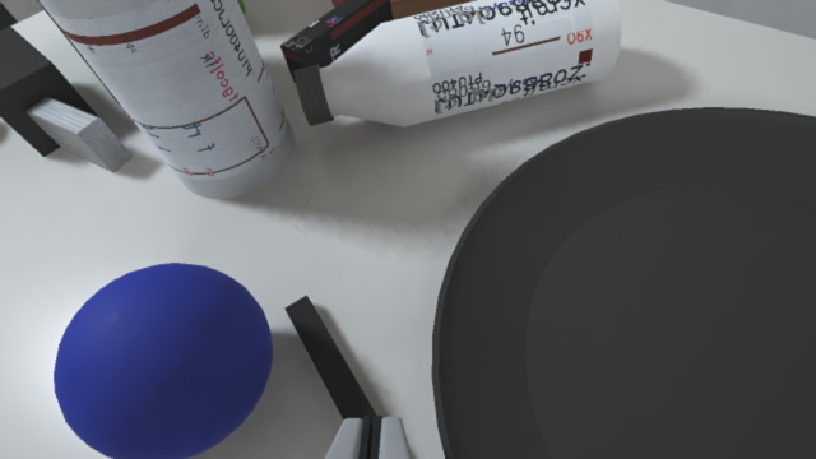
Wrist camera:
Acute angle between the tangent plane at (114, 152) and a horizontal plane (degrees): 90
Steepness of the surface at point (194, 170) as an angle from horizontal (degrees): 90
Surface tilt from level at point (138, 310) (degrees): 9
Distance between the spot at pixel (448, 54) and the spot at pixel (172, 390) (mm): 183
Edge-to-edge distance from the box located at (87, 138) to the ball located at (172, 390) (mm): 129
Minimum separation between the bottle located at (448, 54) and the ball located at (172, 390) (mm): 101
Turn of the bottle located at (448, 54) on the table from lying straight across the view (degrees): 12
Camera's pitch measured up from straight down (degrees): 36
